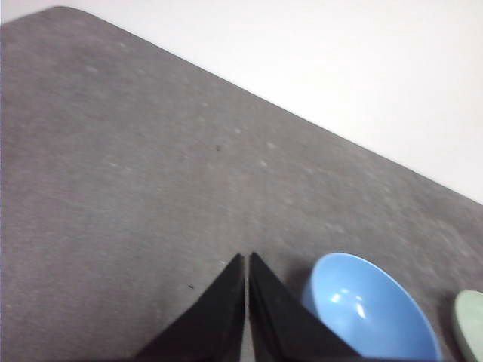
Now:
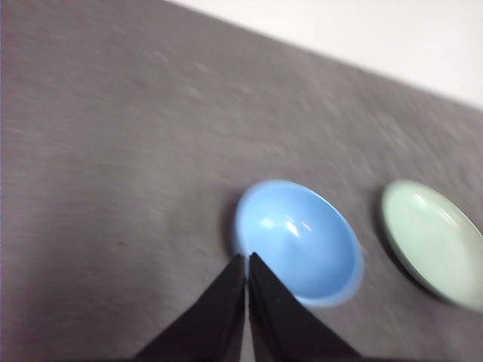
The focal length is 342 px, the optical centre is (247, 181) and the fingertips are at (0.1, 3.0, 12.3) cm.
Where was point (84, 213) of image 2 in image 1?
[158, 248]
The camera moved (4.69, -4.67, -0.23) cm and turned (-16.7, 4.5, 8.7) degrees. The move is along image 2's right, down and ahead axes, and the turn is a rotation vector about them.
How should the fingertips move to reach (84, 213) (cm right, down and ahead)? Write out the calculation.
In image 1: (158, 248)
Lens distortion: small
Corrected for the turn = (158, 248) rotated by (16.7, -4.5, -8.7) degrees = (134, 163)
Shift in x = 134 - 84 = 50 px
Pixels from centre = 134 - 247 = -113 px
Depth = (focal length * move right - pixels from centre * move ahead) / shift = (342 * 4.69 - (-113) * (-0.23)) / 50 = (1603.98 - 25.99) / 50 = 1577.99 / 50 = 31.6 cm
Right of the camera = (x - centre x) * depth / focal length = (84 - 247) * 31.6 / 342 = -15.1 cm
Down from the camera = (y - centre y) * depth / focal length = (213 - 181) * 31.6 / 342 = 3.0 cm
Offset = (right, down, depth) - fingertips = (-15.1, 3.0, 31.6) - (0.1, 3.0, 12.3) = (-15.2, 0.0, 19.3) cm
Between the fingers? no
